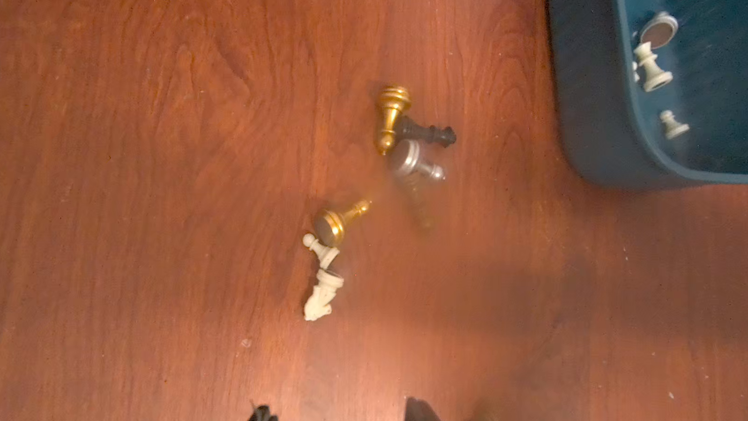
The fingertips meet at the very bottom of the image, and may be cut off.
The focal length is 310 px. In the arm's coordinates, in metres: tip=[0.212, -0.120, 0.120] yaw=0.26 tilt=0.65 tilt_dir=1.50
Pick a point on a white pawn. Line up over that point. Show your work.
White pawn: pixel (320, 247)
Spot straight below the gripper: (304, 338)
Offset right in the picture ≈ 0.008 m
Offset up in the picture ≈ 0.055 m
Picture right, in the arm's axes = (cos(yaw), sin(yaw)) = (cos(0.26), sin(0.26)) = (0.966, 0.257)
Picture up, in the arm's axes = (-sin(yaw), cos(yaw)) = (-0.257, 0.966)
Move = offset right × picture right + offset up × picture up = 0.008 × (0.966, 0.257) + 0.055 × (-0.257, 0.966) = (-0.006, 0.055) m
Target = tip + move = (0.212, -0.120) + (-0.006, 0.055) = (0.206, -0.065) m
Distance to move = √((-0.006)² + 0.055²) = 0.055 m
Lined up before moving (within 0.02 m)? 0.055 ≥ 0.02, so no
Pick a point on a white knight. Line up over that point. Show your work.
White knight: pixel (322, 296)
Spot straight below the gripper: (304, 338)
Offset right in the picture ≈ 0.010 m
Offset up in the picture ≈ 0.025 m
Picture right, in the arm's axes = (cos(yaw), sin(yaw)) = (cos(0.26), sin(0.26)) = (0.966, 0.257)
Picture up, in the arm's axes = (-sin(yaw), cos(yaw)) = (-0.257, 0.966)
Move = offset right × picture right + offset up × picture up = 0.010 × (0.966, 0.257) + 0.025 × (-0.257, 0.966) = (0.003, 0.027) m
Target = tip + move = (0.212, -0.120) + (0.003, 0.027) = (0.215, -0.093) m
Distance to move = √(0.003² + 0.027²) = 0.027 m
Lined up before moving (within 0.02 m)? 0.027 ≥ 0.02, so no
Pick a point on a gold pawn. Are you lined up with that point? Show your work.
Gold pawn: pixel (390, 116)
Spot straight below the gripper: (304, 338)
Offset right in the picture ≈ 0.058 m
Offset up in the picture ≈ 0.145 m
Picture right, in the arm's axes = (cos(yaw), sin(yaw)) = (cos(0.26), sin(0.26)) = (0.966, 0.257)
Picture up, in the arm's axes = (-sin(yaw), cos(yaw)) = (-0.257, 0.966)
Move = offset right × picture right + offset up × picture up = 0.058 × (0.966, 0.257) + 0.145 × (-0.257, 0.966) = (0.019, 0.155) m
Target = tip + move = (0.212, -0.120) + (0.019, 0.155) = (0.231, 0.035) m
Distance to move = √(0.019² + 0.155²) = 0.156 m
Lined up (within 0.02 m)? 0.156 ≥ 0.02, so no
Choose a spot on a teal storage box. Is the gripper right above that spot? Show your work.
Teal storage box: pixel (583, 91)
Spot straight below the gripper: (304, 338)
Offset right in the picture ≈ 0.210 m
Offset up in the picture ≈ 0.170 m
Picture right, in the arm's axes = (cos(yaw), sin(yaw)) = (cos(0.26), sin(0.26)) = (0.966, 0.257)
Picture up, in the arm's axes = (-sin(yaw), cos(yaw)) = (-0.257, 0.966)
Move = offset right × picture right + offset up × picture up = 0.210 × (0.966, 0.257) + 0.170 × (-0.257, 0.966) = (0.159, 0.218) m
Target = tip + move = (0.212, -0.120) + (0.159, 0.218) = (0.371, 0.098) m
Distance to move = √(0.159² + 0.218²) = 0.270 m
Lined up (within 0.02 m)? 0.270 ≥ 0.02, so no
